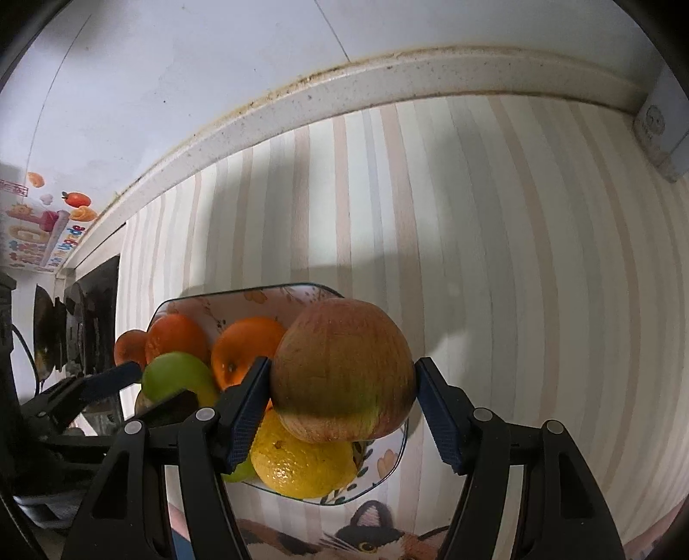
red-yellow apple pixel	column 345, row 371
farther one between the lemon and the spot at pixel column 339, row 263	spot at pixel column 339, row 263
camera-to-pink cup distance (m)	Not found.
